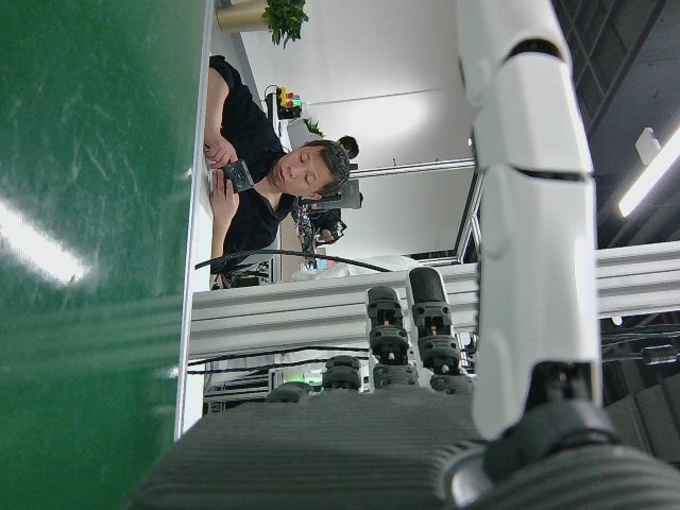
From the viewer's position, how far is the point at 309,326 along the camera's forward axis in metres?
0.463

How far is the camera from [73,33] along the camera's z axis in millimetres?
213

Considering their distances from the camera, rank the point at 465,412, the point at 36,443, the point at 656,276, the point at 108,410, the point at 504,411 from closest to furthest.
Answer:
the point at 504,411
the point at 465,412
the point at 36,443
the point at 108,410
the point at 656,276

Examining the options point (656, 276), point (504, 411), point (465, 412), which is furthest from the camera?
point (656, 276)

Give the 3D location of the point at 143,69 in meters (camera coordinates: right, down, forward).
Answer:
(-0.119, -0.114, 0.296)

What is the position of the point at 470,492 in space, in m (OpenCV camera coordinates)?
(0.017, 0.031, 0.065)

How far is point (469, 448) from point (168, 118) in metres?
0.321

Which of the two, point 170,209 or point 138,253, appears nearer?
point 138,253

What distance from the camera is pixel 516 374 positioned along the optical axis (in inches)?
2.47

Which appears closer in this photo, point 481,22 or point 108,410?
point 481,22

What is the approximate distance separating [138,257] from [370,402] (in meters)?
0.212

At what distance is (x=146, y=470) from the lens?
0.833ft

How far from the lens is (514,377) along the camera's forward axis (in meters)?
0.063

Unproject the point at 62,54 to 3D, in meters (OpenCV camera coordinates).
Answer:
(-0.114, -0.084, 0.201)

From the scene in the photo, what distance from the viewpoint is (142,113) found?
28.8cm

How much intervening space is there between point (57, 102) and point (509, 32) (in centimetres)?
18.5

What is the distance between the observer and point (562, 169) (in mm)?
67

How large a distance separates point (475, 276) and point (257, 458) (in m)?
0.434

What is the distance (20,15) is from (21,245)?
0.273 ft

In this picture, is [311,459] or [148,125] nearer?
[311,459]

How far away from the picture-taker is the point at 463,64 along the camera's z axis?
0.273 feet

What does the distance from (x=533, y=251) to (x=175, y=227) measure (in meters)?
0.302

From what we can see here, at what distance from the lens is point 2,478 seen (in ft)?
0.479
